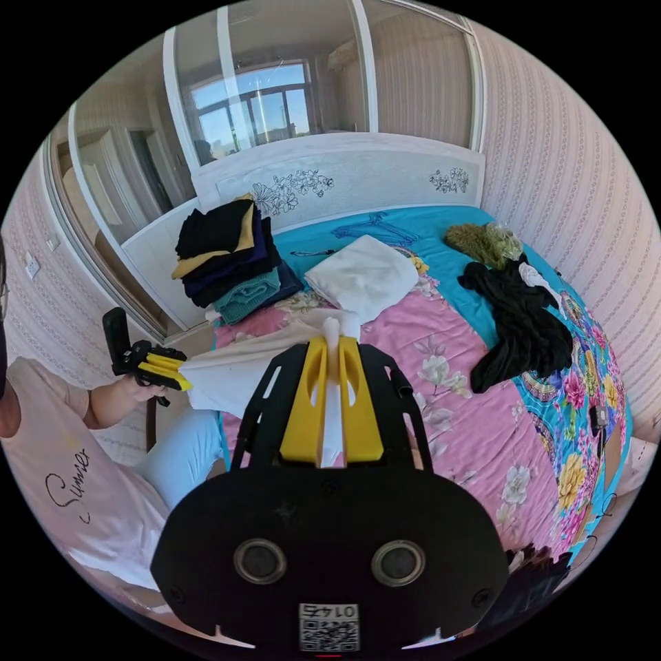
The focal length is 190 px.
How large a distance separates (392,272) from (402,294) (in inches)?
3.20

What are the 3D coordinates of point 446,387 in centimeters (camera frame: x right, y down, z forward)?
(33.0, 14.2, 48.5)

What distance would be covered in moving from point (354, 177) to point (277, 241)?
22.10 inches

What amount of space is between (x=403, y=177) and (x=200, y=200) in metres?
1.157

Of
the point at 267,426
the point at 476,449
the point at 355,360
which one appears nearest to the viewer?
the point at 267,426

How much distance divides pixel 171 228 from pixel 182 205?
6.52 inches

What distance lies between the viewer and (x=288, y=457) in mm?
58

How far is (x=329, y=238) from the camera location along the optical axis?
37.31 inches

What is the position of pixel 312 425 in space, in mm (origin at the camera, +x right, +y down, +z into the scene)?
(-7, 33, 68)

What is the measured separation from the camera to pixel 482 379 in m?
0.463

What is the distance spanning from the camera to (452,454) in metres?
0.392

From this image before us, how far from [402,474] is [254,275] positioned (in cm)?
64.7

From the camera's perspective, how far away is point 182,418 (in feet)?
1.626

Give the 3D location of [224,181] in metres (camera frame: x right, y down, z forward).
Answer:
(-0.522, -0.768, 0.678)

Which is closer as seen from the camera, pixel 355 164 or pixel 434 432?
pixel 434 432

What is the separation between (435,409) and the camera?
1.517 feet

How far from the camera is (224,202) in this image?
755 millimetres

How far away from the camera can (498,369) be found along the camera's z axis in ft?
1.507

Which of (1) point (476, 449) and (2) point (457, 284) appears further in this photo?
(2) point (457, 284)

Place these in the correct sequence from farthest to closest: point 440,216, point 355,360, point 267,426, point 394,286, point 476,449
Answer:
point 440,216
point 394,286
point 476,449
point 355,360
point 267,426

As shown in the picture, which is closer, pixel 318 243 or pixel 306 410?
pixel 306 410

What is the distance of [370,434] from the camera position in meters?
0.064

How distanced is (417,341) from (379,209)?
92.6 cm
